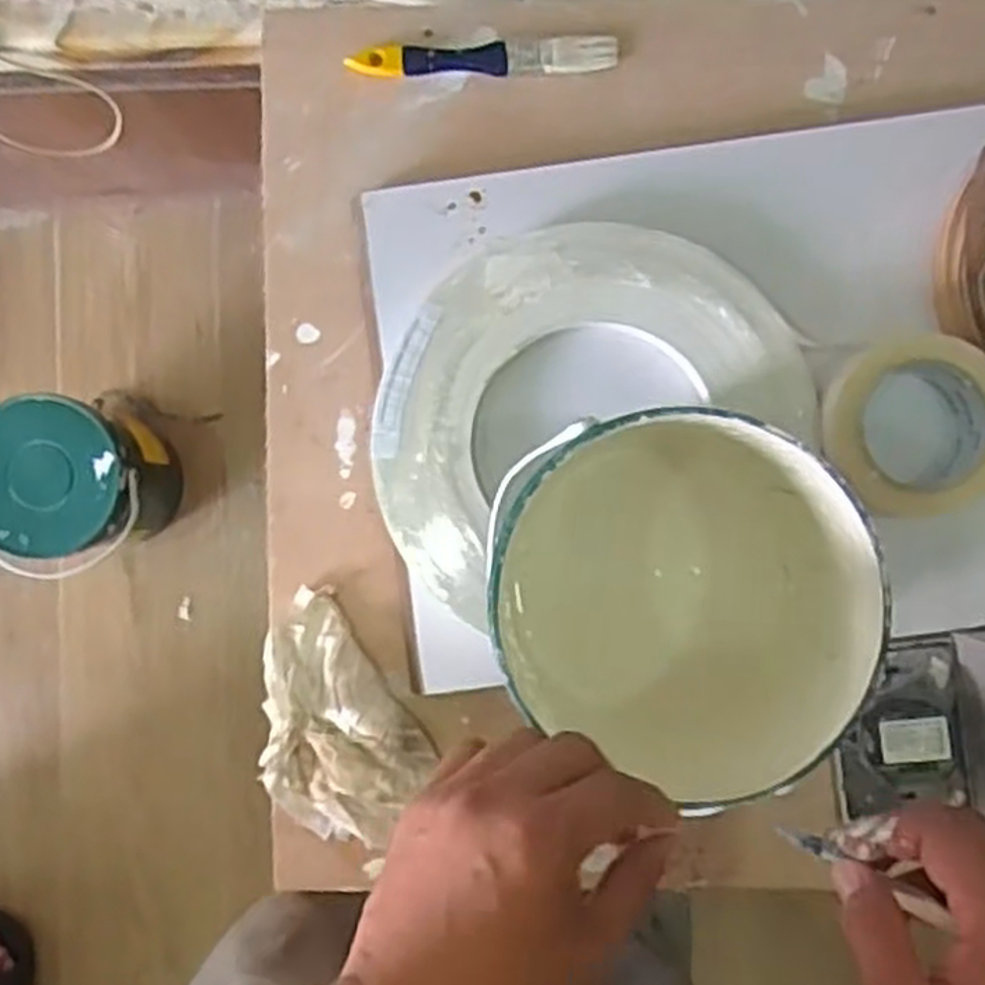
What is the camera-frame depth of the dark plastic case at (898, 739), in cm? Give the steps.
Edge pixels: (892, 643), (915, 799)
Real size across the line of sight ≈ 10.2 cm
Size in the image = √((915 - 892)² + (799 - 643)²) = 158 px
Focal length ≈ 1010 px
Depth = focal length × real size / size in the image = 1010 × 10.2 / 158 = 65.2 cm
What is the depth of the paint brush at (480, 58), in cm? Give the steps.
Edge pixels: (343, 65), (619, 52)
Real size across the line of sight ≈ 18.6 cm
Size in the image = √((619 - 343)² + (65 - 52)²) = 276 px
Depth = focal length × real size / size in the image = 1010 × 18.6 / 276 = 68.1 cm
